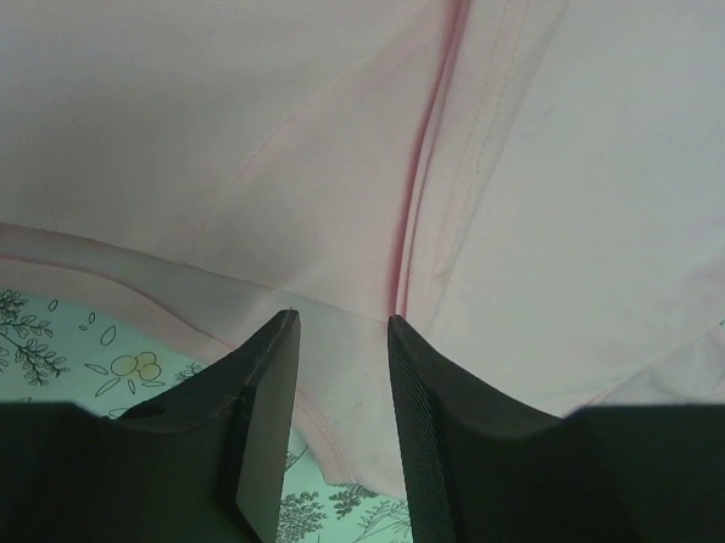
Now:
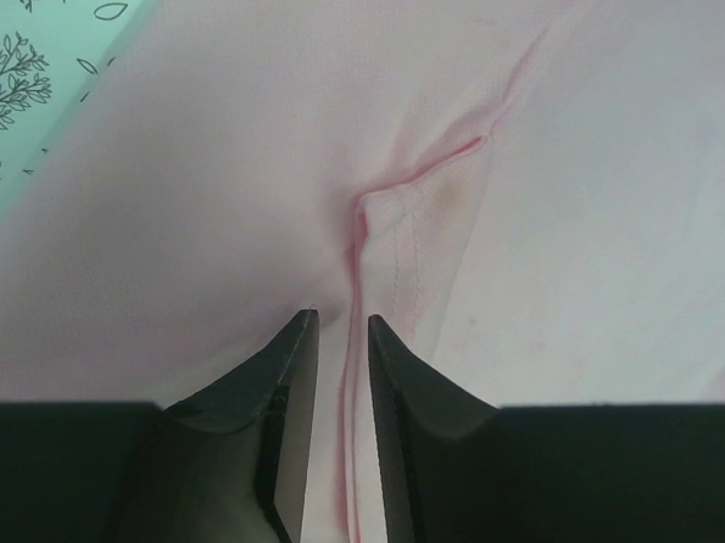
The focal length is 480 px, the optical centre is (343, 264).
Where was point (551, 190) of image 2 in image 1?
out of view
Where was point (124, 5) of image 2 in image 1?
out of view
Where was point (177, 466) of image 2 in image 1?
on the gripper
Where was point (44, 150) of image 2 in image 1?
out of view
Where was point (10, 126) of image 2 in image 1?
out of view
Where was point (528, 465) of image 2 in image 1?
on the gripper
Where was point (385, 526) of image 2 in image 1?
on the gripper
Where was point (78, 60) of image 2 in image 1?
out of view
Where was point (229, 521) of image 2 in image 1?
on the gripper
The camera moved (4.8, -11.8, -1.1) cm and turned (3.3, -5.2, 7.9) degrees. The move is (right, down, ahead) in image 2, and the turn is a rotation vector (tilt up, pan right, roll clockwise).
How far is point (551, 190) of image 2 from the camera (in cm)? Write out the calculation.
In image 1: out of view, so can't triangulate
Depth: about 17.7 cm
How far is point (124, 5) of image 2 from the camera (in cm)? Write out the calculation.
In image 1: out of view, so can't triangulate
Depth: about 11.8 cm
